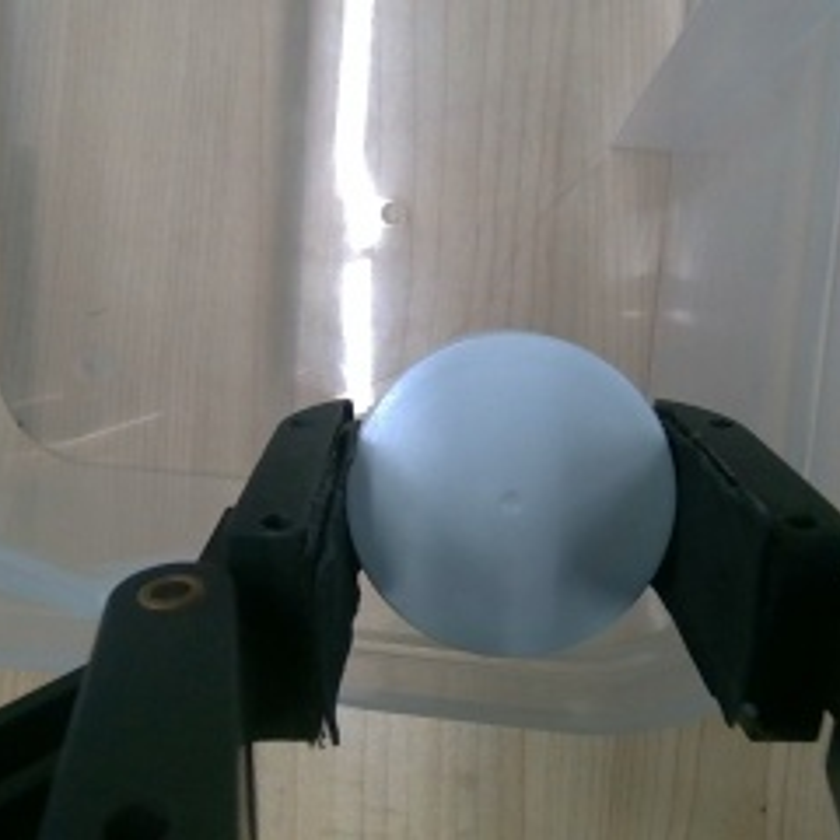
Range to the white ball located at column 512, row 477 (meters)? It's roughly 0.090m from the lens.
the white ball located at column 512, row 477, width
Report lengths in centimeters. Around 3.9cm across.
